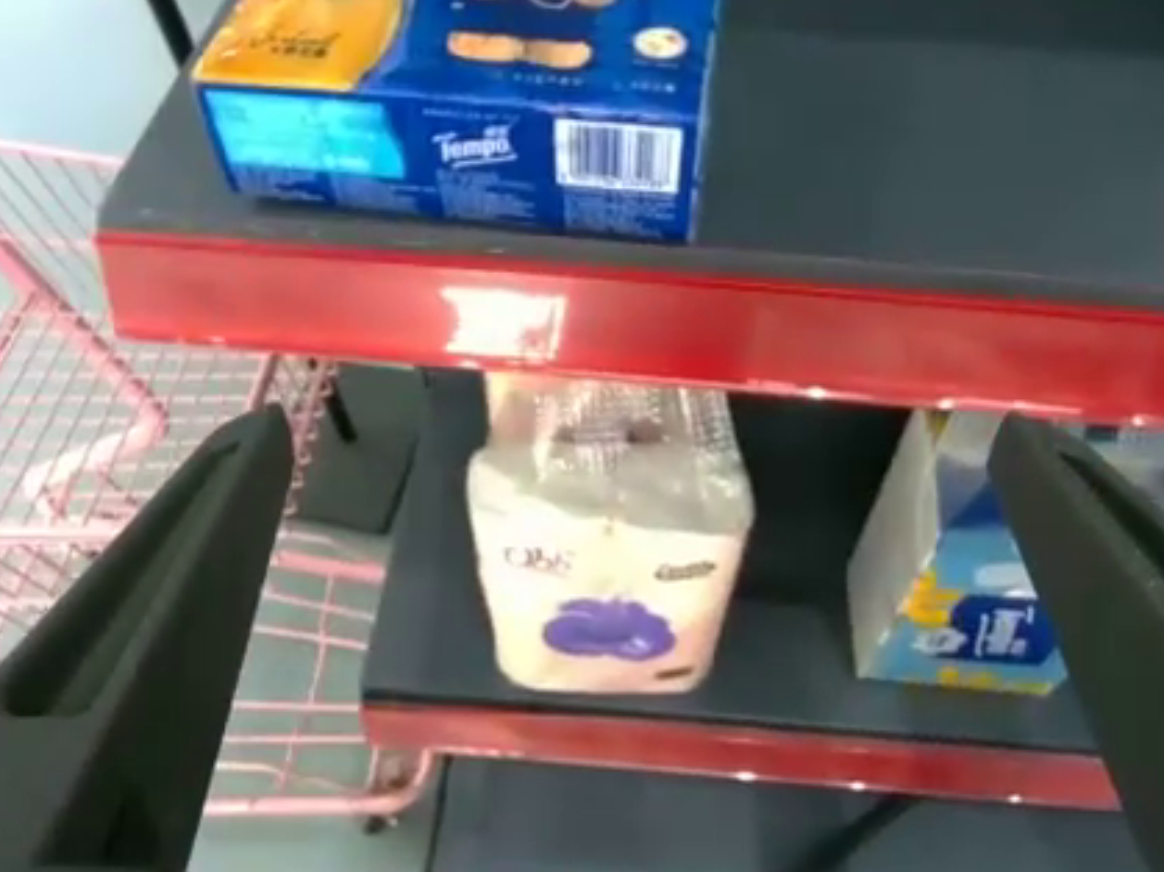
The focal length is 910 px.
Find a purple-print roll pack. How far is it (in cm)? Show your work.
Location: (609, 484)
Opposite edges: (476, 530), (742, 545)
Span in pixels = sqrt((742 - 476)**2 + (545 - 530)**2) = 266 px
Actual span ~ 15.6 cm
Distance = focal length * actual span / span in pixels = 910 * 15.6 / 266 = 53.4 cm
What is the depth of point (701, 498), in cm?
51.5
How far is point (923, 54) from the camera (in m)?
0.37
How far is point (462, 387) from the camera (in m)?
0.79
